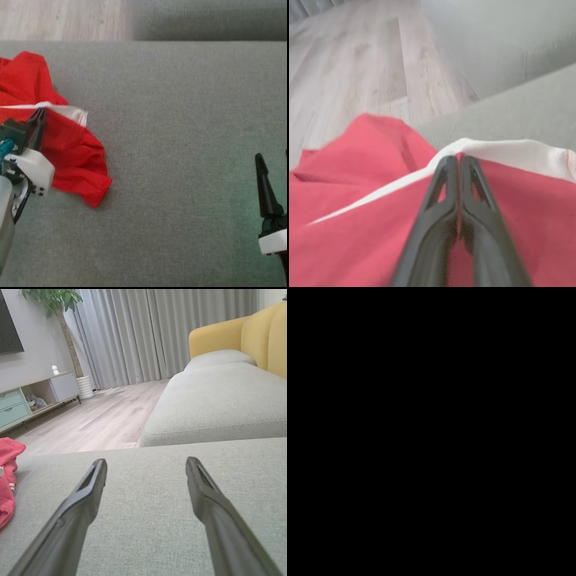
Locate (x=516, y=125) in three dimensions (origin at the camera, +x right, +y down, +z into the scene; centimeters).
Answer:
(8.1, -1.7, 27.0)

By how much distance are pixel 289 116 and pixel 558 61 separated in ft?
4.30

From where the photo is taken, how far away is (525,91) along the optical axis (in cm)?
30.6

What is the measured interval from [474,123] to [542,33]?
301mm

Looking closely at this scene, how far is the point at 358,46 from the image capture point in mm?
1870

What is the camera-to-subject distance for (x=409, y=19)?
1.95m

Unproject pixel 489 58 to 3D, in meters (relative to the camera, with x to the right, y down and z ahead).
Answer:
(0.119, -0.176, 0.589)

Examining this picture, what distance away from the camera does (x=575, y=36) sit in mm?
466

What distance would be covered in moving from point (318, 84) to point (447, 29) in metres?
0.97

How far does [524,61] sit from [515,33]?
0.06m

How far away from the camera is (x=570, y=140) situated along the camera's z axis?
0.23m

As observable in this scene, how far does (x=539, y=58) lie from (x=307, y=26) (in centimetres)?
290.7

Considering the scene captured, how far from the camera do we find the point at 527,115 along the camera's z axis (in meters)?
0.28

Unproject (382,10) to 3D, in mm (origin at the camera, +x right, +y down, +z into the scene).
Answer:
(-401, -1075, 2356)

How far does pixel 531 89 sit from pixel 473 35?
1.332 ft

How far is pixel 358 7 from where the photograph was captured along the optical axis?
2.79 m

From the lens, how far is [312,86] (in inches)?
63.37

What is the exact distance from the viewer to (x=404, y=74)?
4.421 feet
